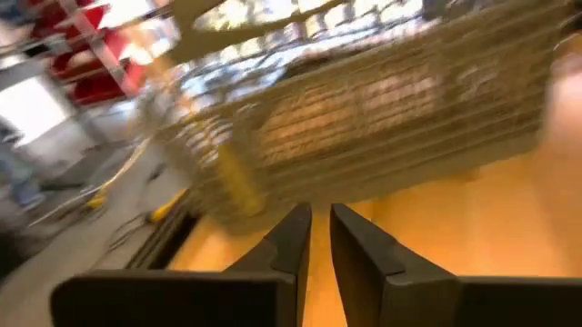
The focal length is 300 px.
- Could you estimate how far pixel (478, 185) is from the camera?
- ~24.9 centimeters.
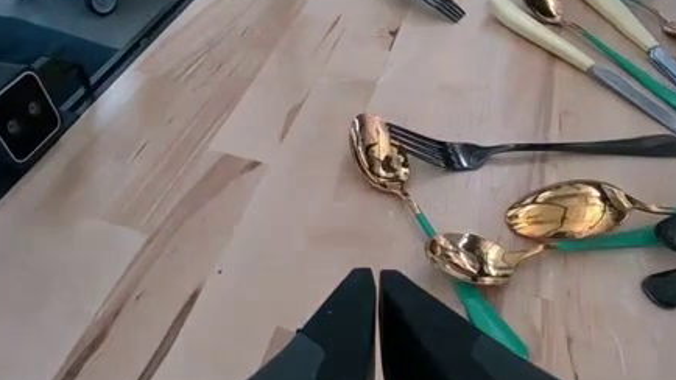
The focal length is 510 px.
- Could you estimate how far pixel (288, 262) is from the camera?
- ~27.4 centimeters.
